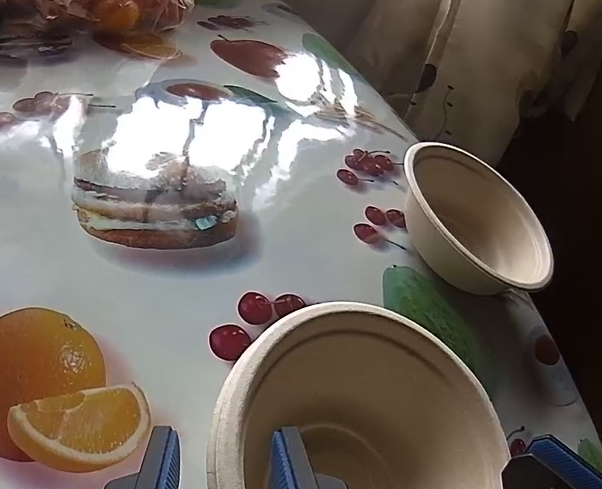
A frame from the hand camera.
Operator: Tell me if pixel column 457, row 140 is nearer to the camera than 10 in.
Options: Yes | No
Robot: No
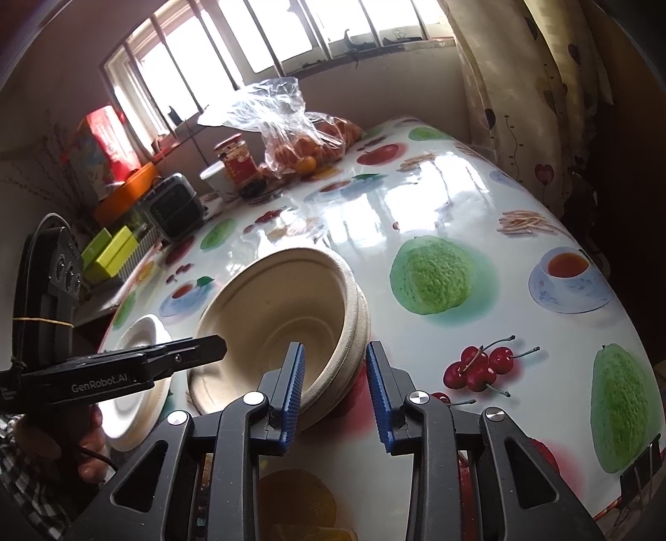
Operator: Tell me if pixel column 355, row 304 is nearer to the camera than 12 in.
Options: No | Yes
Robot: Yes
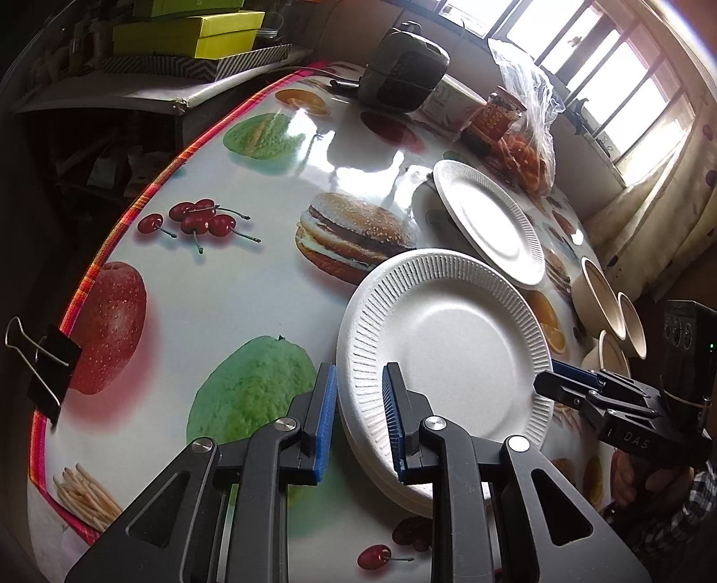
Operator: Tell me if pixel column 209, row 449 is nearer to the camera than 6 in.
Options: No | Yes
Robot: Yes
